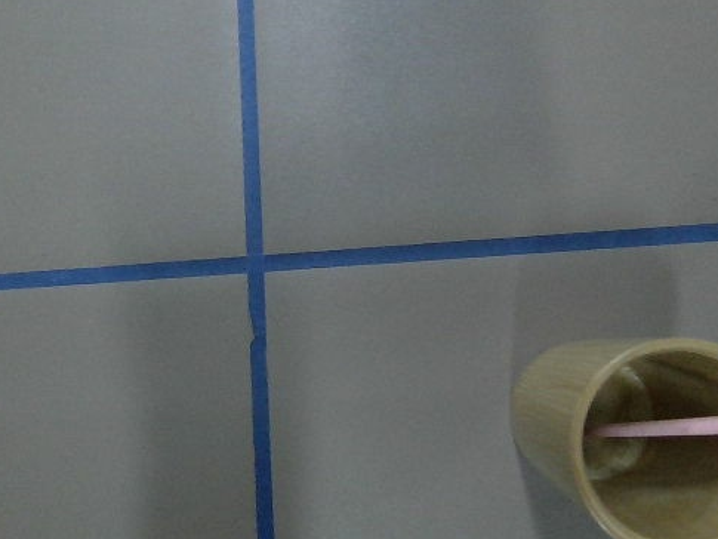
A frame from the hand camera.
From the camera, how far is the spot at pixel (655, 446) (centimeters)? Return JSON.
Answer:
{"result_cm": 36.7}
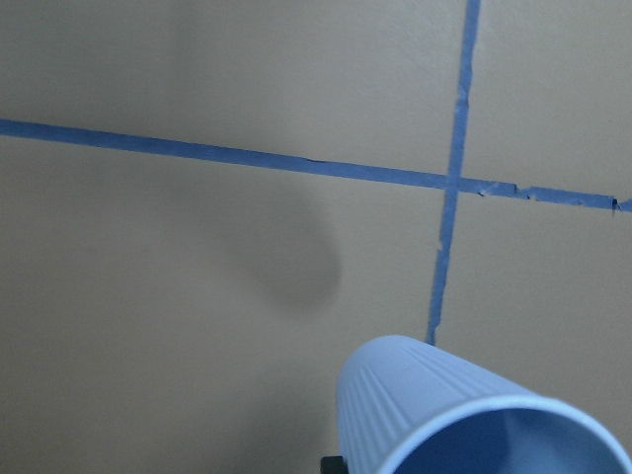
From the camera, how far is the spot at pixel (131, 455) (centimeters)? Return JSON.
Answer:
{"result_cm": 30.6}
